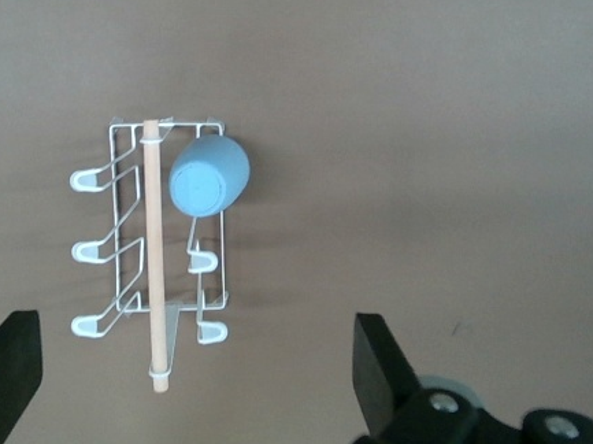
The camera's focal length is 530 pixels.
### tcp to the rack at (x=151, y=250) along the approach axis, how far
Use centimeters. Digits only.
30.4

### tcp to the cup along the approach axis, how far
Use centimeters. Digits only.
31.8

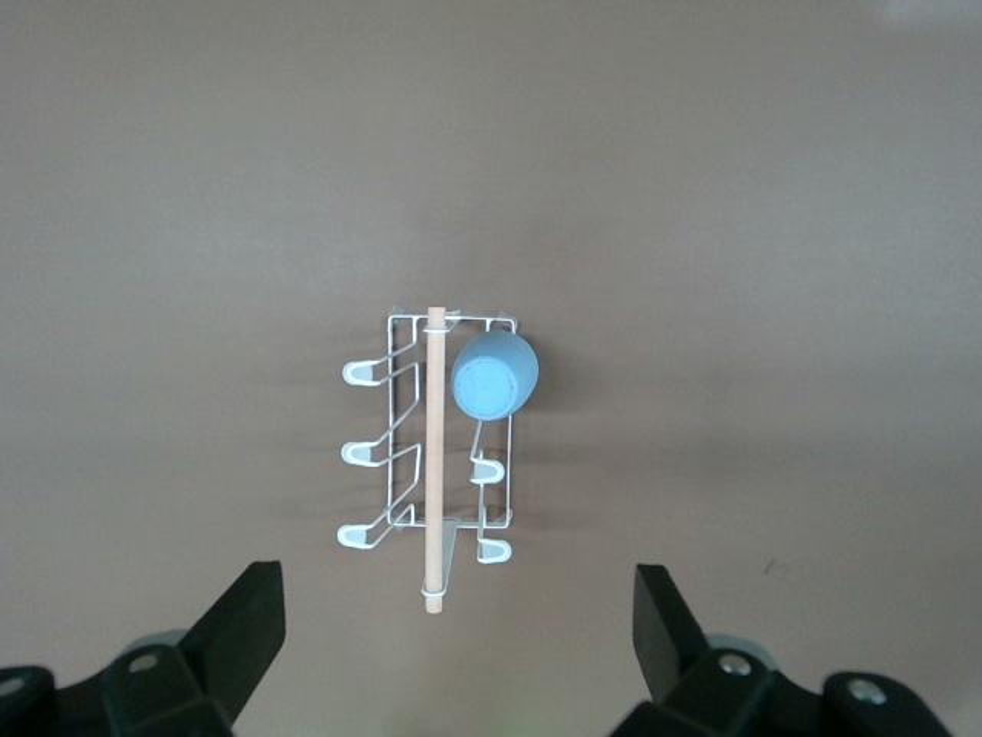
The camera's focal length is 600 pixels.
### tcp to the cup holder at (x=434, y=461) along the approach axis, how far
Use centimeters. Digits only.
30.4

